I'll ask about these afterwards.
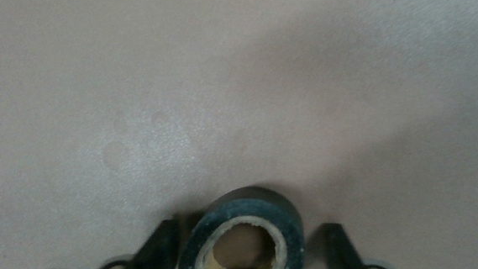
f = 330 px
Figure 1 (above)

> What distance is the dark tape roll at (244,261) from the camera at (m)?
0.146 m
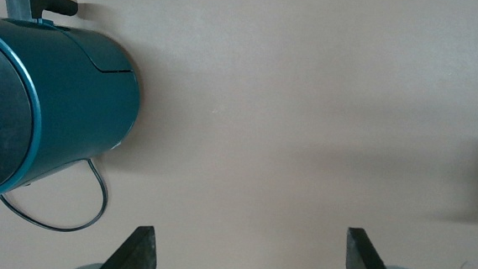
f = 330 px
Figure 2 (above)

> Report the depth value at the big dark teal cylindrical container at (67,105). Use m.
0.400 m
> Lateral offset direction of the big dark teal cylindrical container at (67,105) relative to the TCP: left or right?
left
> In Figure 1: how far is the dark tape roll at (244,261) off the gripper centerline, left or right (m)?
left: 0.002 m
